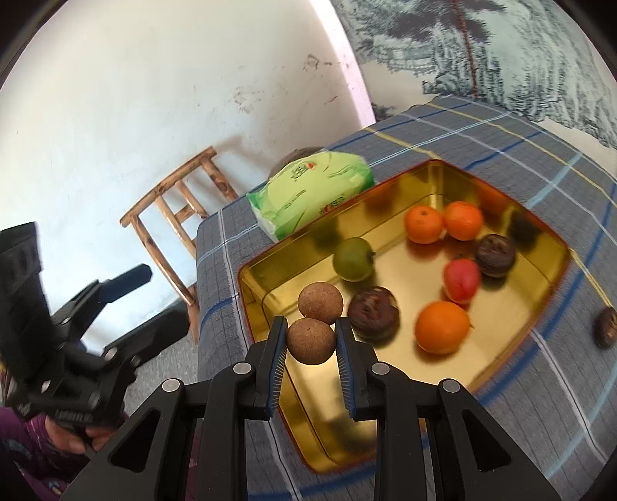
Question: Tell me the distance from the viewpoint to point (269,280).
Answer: Approximately 22.1 cm

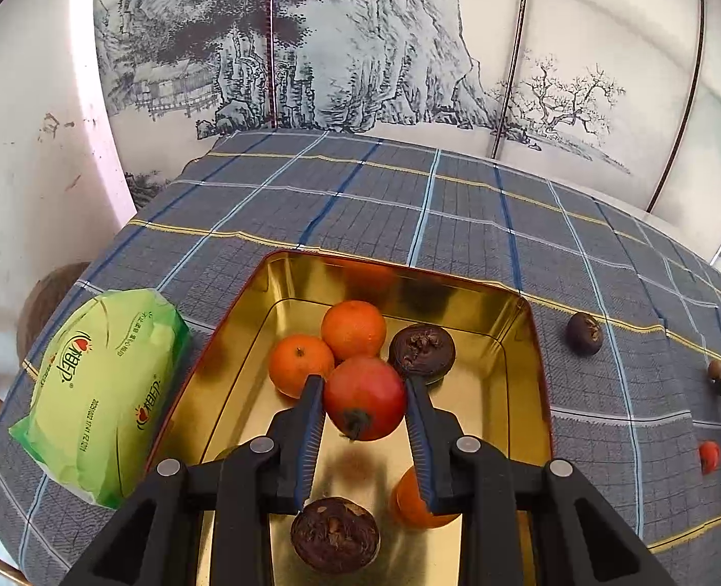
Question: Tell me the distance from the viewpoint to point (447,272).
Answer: Approximately 27.2 cm

